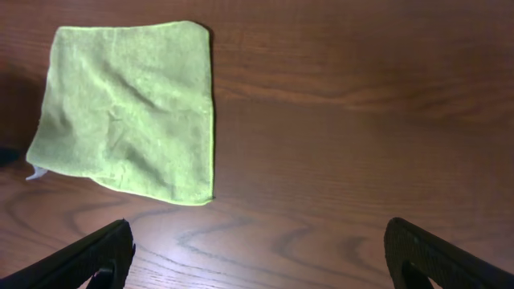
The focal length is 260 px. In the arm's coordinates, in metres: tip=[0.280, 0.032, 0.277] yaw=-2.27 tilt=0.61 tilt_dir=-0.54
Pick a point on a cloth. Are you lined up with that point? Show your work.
Cloth: at (125, 131)
Spot straight below the gripper: (276, 202)
Offset right in the picture ≈ -0.241 m
Offset up in the picture ≈ 0.108 m
Picture right, in the arm's axes = (cos(yaw), sin(yaw)) = (cos(-2.27), sin(-2.27)) = (-0.644, -0.765)
Picture up, in the arm's axes = (-sin(yaw), cos(yaw)) = (0.765, -0.644)
Move = offset right * picture right + offset up * picture up = -0.241 * (-0.644, -0.765) + 0.108 * (0.765, -0.644) = (0.238, 0.115) m
Goal = tip + move = (0.280, 0.032) + (0.238, 0.115) = (0.518, 0.147) m
Length of the move = sqrt(0.238^2 + 0.115^2) = 0.264 m
Lined up (within 0.02 m)? 0.264 >= 0.02, so no
